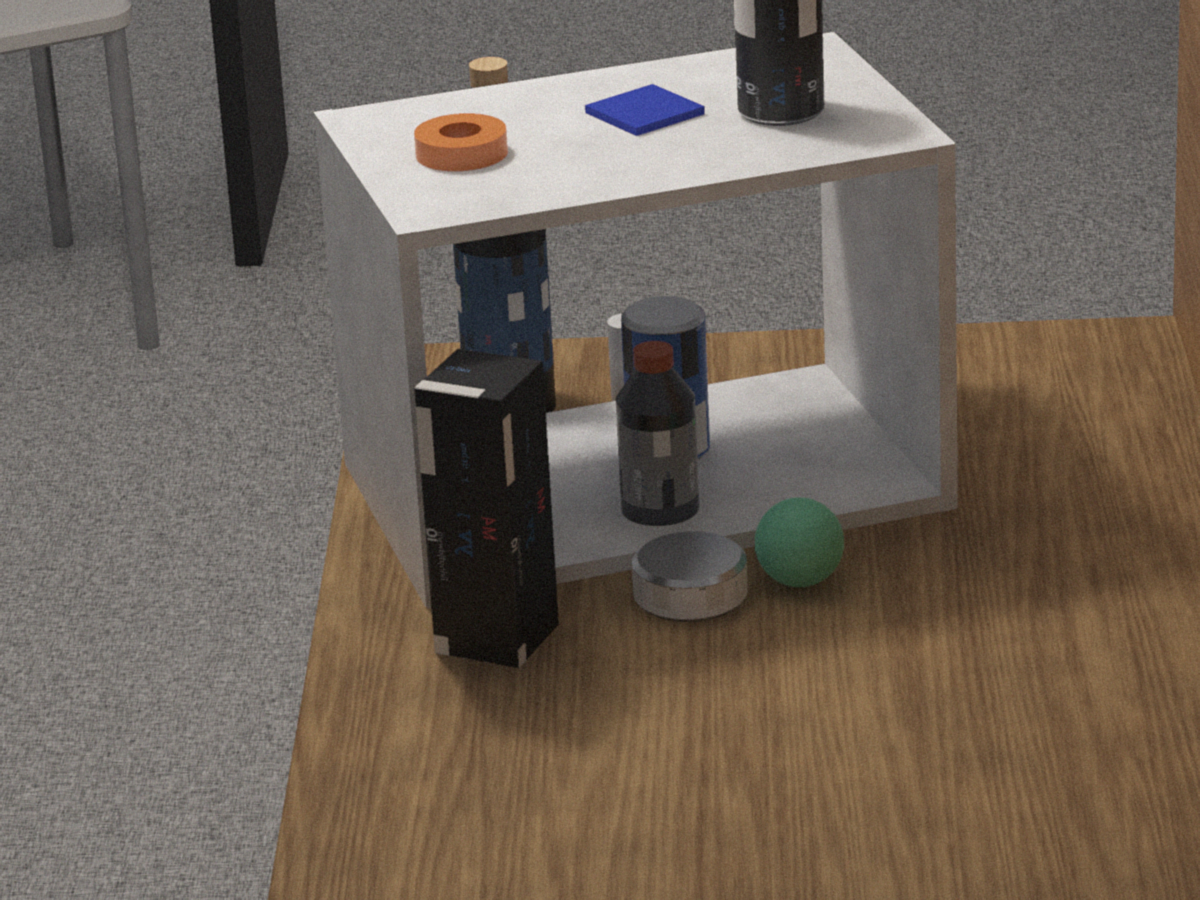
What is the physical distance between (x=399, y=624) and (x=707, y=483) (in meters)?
0.30

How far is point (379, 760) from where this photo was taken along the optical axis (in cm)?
260.5

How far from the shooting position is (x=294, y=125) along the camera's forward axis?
5493 millimetres

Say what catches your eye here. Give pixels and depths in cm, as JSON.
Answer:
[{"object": "can", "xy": [689, 576], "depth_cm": 274.9}, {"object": "tile", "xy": [644, 109], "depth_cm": 284.0}]

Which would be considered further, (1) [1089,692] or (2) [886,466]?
(2) [886,466]

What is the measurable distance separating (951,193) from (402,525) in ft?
1.58

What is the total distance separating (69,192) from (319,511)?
1.10m

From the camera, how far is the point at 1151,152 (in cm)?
524.2

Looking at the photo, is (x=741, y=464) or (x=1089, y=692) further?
(x=741, y=464)

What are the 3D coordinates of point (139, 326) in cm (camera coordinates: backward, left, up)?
(-479.6, 58.9, 15.8)

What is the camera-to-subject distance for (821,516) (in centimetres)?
277.0

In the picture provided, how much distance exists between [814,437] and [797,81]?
330mm

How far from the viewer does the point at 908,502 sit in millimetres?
2886

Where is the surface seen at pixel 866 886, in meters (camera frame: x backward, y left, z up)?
(-2.434, -0.173, -0.283)

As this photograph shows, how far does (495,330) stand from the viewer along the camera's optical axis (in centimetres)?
303.1

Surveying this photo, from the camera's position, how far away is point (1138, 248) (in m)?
4.95

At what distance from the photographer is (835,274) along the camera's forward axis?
3046 millimetres

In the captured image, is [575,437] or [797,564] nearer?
[797,564]
